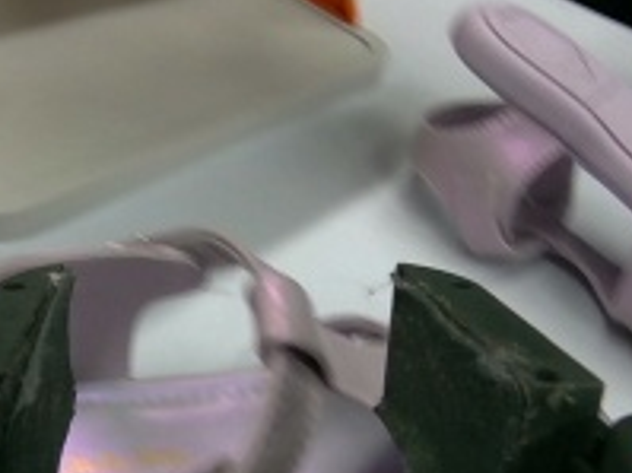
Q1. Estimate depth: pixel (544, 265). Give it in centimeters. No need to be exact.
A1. The distance from the camera to pixel (544, 265) is 29 cm.

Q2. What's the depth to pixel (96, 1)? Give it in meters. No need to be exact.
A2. From the lens, pixel (96, 1) is about 0.32 m away.

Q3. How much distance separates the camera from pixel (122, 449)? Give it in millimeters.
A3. The estimated depth of pixel (122, 449) from the camera is 164 mm.

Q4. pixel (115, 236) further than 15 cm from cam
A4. yes

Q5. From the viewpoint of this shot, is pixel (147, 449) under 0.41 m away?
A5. yes

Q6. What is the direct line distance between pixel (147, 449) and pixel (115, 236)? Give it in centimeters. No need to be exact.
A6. Straight-line distance, pixel (147, 449) to pixel (115, 236): 8 cm.

